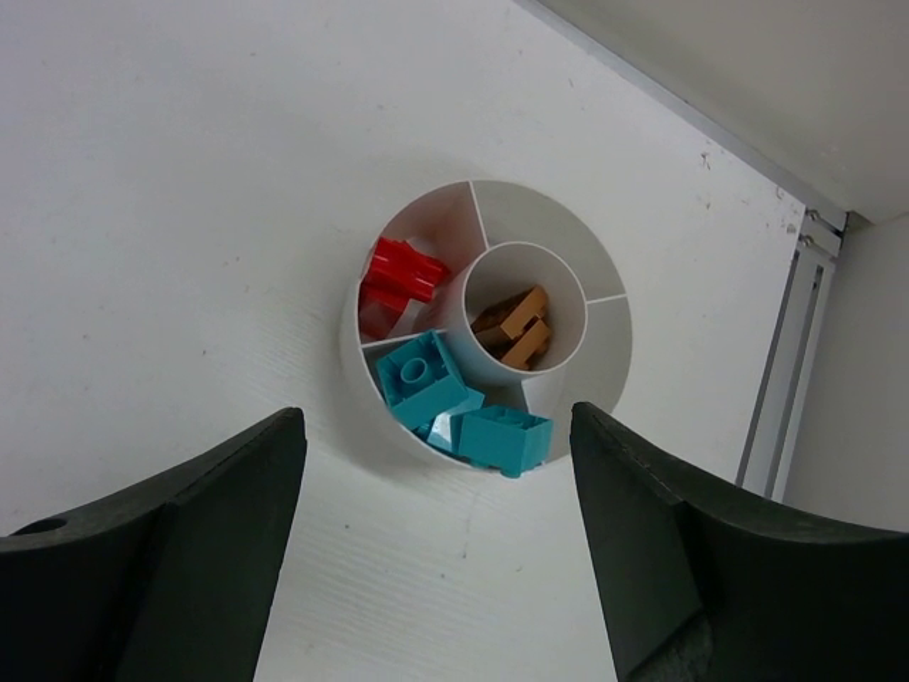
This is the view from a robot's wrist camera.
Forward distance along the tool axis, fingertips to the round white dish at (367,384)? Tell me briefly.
Approx. 7.0 centimeters.
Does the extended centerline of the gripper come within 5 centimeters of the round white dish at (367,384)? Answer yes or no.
No.
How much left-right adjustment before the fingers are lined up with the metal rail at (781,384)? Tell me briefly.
From here, 28.1 centimeters right.
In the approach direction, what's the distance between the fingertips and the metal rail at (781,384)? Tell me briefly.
Something like 19.5 centimeters.
